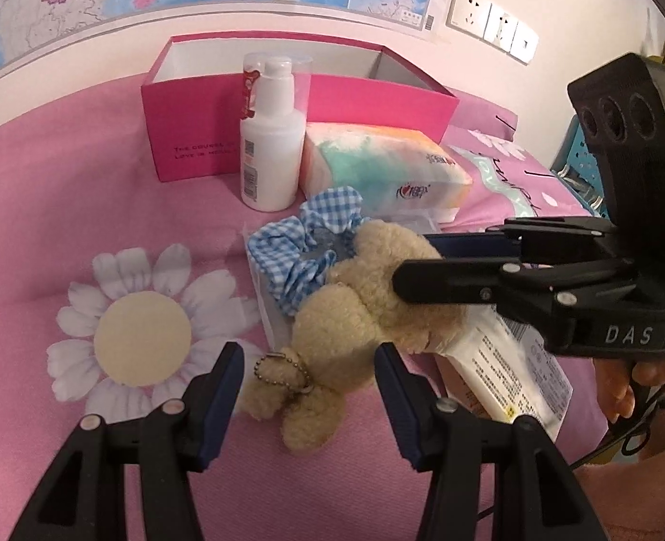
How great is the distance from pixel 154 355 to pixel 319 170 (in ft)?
0.497

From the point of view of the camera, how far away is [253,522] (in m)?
0.092

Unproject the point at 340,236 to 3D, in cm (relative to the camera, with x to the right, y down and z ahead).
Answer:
(0.5, -1.8, 16.0)

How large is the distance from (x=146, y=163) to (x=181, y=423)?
26.0cm

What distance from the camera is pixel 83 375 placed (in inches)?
4.36

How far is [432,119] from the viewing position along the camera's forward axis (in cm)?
25.1

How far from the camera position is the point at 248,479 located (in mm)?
106

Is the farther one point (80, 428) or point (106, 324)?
point (106, 324)

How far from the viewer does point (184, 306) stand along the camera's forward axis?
15.4cm

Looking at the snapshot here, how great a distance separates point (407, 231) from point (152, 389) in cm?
15.0

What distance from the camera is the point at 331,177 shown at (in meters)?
0.172

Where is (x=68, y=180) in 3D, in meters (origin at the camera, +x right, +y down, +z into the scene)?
(-0.267, -0.095, 0.199)

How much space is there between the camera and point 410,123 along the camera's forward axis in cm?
24.9

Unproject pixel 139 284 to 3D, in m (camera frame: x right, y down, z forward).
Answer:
(-0.118, 0.008, 0.153)

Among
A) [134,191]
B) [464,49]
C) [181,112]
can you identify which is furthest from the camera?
[464,49]

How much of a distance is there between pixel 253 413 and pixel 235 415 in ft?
0.042

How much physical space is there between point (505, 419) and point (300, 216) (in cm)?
16.1

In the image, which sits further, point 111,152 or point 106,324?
point 111,152

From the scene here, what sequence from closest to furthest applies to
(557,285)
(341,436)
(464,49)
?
(557,285), (341,436), (464,49)

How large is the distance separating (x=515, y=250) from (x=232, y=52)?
35.7 cm

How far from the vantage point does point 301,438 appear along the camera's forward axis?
0.366ft

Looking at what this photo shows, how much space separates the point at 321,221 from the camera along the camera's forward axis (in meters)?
0.160

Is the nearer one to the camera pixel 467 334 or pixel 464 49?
pixel 467 334
